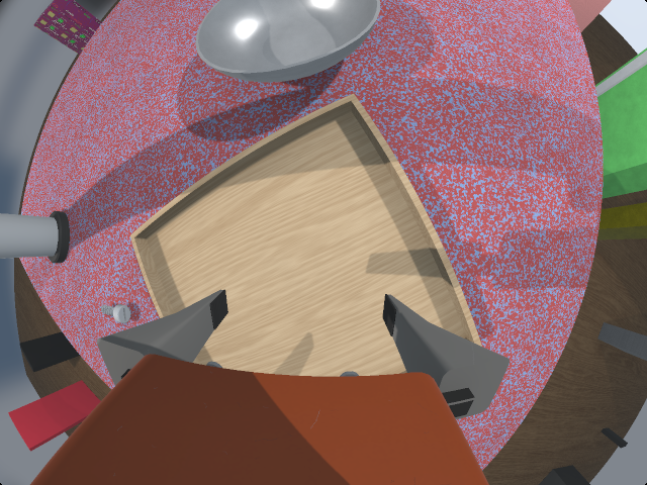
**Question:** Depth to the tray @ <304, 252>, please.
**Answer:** About 211 millimeters

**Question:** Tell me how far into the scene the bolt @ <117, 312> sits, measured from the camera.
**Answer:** About 217 millimeters

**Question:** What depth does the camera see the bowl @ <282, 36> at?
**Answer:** About 216 millimeters

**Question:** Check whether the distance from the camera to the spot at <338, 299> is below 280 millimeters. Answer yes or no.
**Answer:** Yes

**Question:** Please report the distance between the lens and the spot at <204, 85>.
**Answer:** About 230 millimeters

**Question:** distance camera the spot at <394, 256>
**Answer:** About 202 millimeters

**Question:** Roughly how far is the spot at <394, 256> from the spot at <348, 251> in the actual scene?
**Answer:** About 39 millimeters

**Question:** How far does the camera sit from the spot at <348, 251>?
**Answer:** About 207 millimeters

